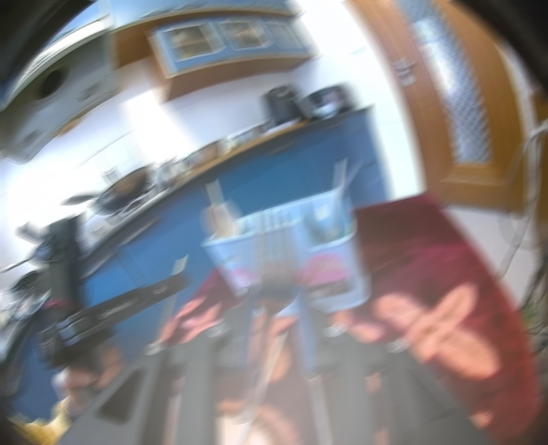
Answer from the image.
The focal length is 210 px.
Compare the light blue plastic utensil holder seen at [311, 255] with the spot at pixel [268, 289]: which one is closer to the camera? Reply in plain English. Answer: The spot at pixel [268, 289].
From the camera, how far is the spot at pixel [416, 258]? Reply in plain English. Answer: It's roughly 270 millimetres from the lens.
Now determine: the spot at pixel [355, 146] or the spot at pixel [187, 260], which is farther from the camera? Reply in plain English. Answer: The spot at pixel [355, 146] lies farther out.
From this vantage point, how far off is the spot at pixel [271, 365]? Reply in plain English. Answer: Close to 218 millimetres.
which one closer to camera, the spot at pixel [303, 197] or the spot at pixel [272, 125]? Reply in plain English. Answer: I'd say the spot at pixel [303, 197].
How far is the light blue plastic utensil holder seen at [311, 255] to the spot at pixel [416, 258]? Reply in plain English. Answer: It's about 181 millimetres.
